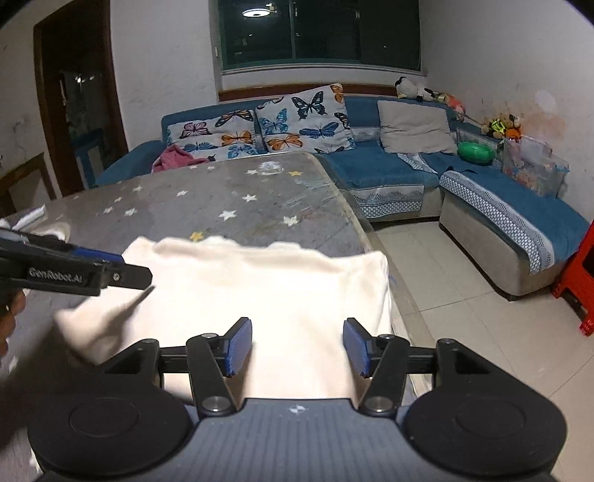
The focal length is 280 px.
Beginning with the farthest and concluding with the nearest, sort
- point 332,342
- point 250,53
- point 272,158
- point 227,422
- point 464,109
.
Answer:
point 250,53, point 464,109, point 272,158, point 332,342, point 227,422

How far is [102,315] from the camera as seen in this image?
18.5 centimetres

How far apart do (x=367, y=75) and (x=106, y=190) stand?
2428 mm

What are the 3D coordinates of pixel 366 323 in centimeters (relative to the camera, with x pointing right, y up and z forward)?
(4.7, -4.5, 18.1)

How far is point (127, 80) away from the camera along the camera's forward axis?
1445 millimetres

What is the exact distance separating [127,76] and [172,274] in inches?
84.22

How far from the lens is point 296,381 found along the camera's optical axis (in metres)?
0.14

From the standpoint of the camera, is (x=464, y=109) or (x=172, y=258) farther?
(x=464, y=109)

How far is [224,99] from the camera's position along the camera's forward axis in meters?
1.82

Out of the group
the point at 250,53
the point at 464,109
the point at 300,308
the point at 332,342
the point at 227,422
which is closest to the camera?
the point at 227,422

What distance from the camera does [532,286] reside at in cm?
92.8

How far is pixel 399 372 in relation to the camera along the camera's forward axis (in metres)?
0.07

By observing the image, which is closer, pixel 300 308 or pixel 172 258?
pixel 300 308

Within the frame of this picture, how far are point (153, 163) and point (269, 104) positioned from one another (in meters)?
0.83

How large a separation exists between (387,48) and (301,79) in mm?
1046

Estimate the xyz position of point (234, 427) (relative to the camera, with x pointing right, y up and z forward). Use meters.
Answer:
(-0.013, -0.035, 0.049)

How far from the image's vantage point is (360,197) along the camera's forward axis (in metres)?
1.40

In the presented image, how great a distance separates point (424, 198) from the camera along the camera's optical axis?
143.0cm

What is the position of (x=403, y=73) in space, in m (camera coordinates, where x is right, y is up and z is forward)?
(1.065, 1.834, 2.152)

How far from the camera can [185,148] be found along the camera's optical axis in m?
1.54

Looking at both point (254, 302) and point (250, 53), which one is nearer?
point (254, 302)

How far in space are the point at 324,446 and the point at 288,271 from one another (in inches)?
7.30

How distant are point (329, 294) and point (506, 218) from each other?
118.8cm
